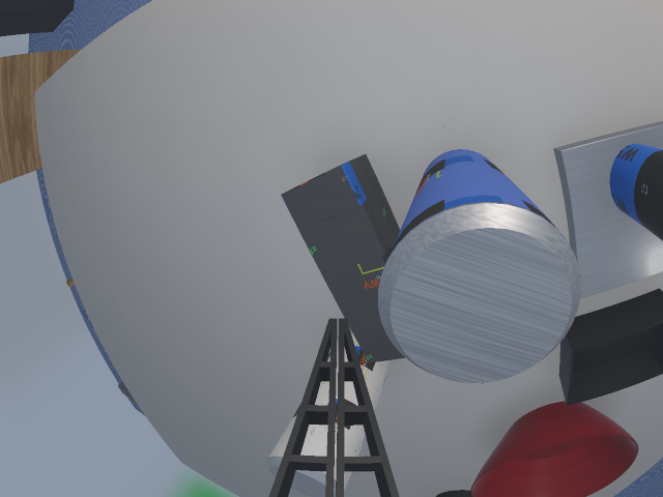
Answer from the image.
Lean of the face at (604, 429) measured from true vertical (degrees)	21
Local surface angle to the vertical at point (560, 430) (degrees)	25
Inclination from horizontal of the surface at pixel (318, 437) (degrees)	90
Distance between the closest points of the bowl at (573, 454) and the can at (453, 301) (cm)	17
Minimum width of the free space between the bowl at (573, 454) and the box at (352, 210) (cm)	13
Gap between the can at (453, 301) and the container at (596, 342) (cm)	11
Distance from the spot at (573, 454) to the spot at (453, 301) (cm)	36
